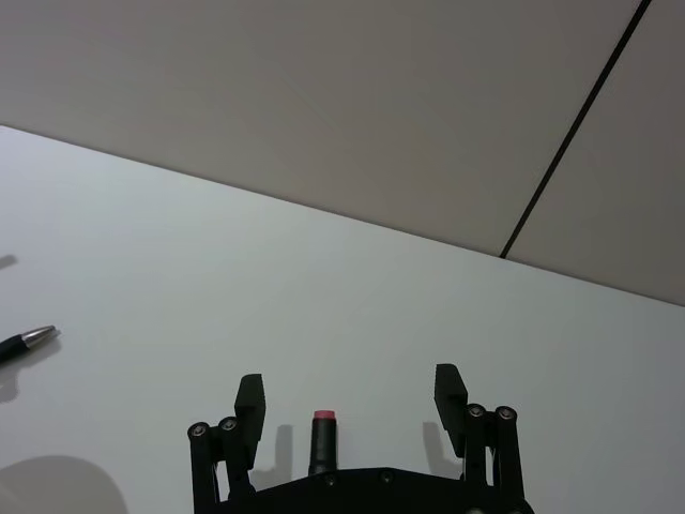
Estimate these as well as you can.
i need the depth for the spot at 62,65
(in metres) Depth: 0.344 m.
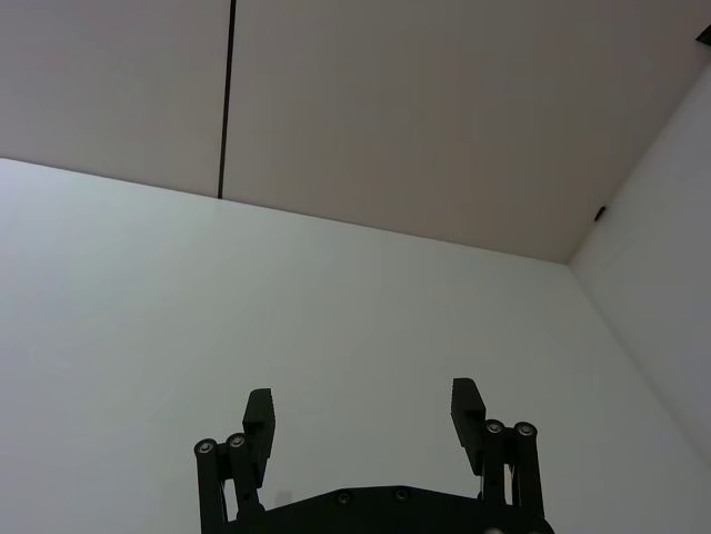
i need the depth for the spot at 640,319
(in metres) Depth: 0.434 m.
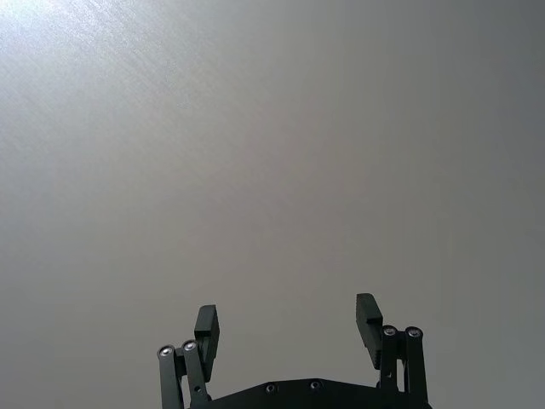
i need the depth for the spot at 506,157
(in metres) Depth: 0.364 m.
